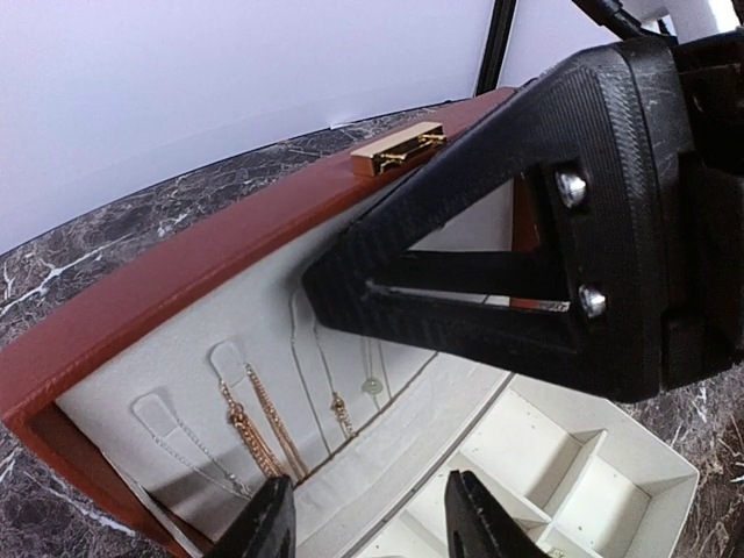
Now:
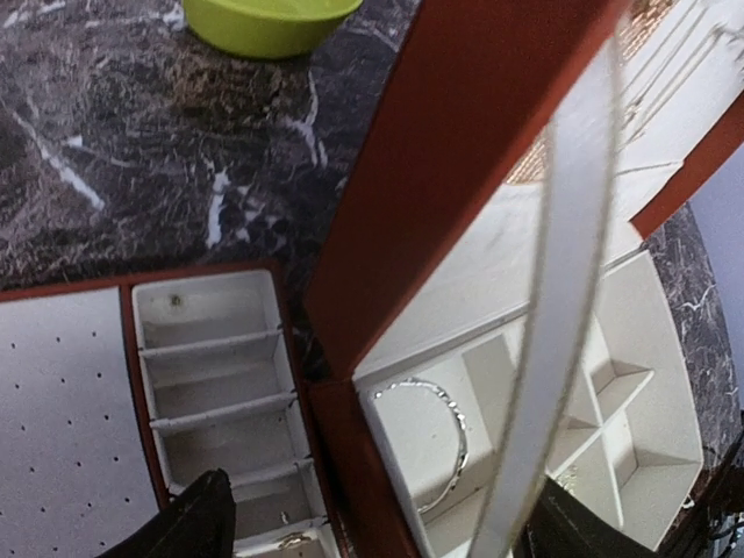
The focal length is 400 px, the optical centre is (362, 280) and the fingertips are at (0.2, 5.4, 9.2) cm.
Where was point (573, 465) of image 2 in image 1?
[555, 549]
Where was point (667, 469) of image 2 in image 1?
[673, 490]
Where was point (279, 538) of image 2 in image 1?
out of view
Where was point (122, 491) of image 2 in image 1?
out of view
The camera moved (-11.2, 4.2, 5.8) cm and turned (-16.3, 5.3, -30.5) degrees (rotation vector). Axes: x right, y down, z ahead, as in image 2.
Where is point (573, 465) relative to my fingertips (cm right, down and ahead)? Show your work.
In image 1: (555, 549)
Lens distortion: too large to triangulate
Depth by eye ≈ 20.1 cm
Right of the camera ≈ 12.8 cm
Down from the camera ≈ 11.2 cm
From the fingertips = (right, down, depth) − fingertips = (12.8, 11.2, 20.1) − (0.2, 5.4, 9.2) = (12.6, 5.8, 10.9) cm
Is that point where the fingertips would close? no
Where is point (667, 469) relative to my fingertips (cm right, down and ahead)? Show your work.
In image 1: (673, 490)
Lens distortion: too large to triangulate
Depth by eye ≈ 21.2 cm
Right of the camera ≈ 22.7 cm
Down from the camera ≈ 14.0 cm
From the fingertips = (right, down, depth) − fingertips = (22.7, 14.0, 21.2) − (0.2, 5.4, 9.2) = (22.5, 8.6, 12.0) cm
Is that point where the fingertips would close? no
